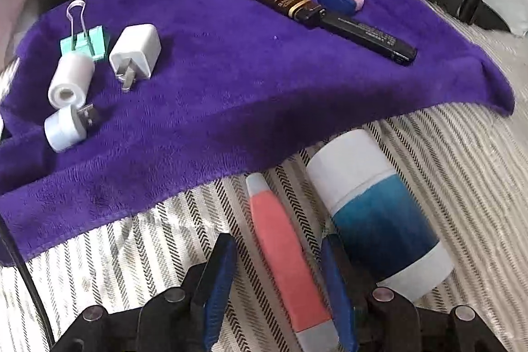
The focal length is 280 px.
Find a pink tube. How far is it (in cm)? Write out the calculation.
Pixel: (290, 255)
Edges: (270, 271), (305, 257)
Size in pixels = √((305 − 270)² + (271 − 257)²) = 38 px
Actual size ≈ 1.6 cm
Depth = focal length × actual size / size in pixels = 280 × 1.6 / 38 = 11.8 cm
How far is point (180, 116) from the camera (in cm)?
15.3
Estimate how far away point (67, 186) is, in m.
0.098
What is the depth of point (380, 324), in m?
0.067
